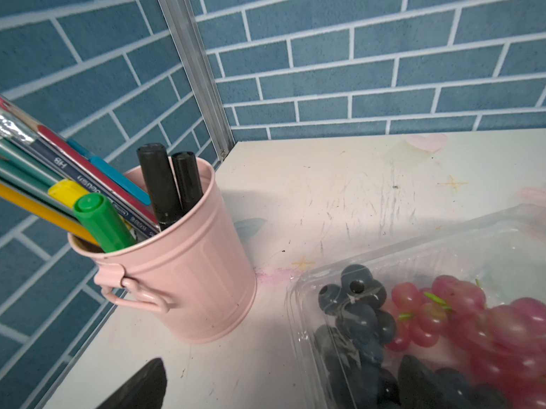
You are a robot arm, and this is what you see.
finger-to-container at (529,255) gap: 22.5 centimetres
